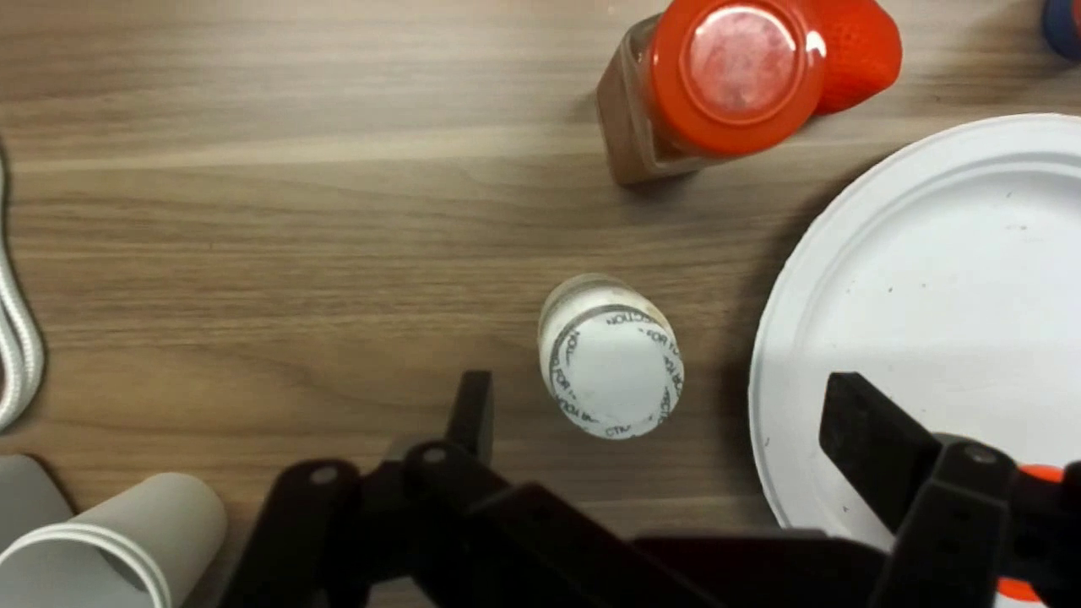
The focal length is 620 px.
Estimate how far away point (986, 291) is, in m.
0.266
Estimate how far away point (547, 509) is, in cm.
9.2
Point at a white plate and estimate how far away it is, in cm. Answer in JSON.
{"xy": [925, 298], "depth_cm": 26.6}
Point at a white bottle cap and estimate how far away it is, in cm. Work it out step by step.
Position in the image: (610, 351)
Endpoints: (544, 377), (673, 334)
Size in pixels = sqrt((673 - 544)^2 + (377 - 334)^2) = 136 px
Real size ≈ 4.1 cm
Depth = focal length * real size / size in pixels = 620 * 4.1 / 136 = 18.7 cm
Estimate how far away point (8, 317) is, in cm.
25.6
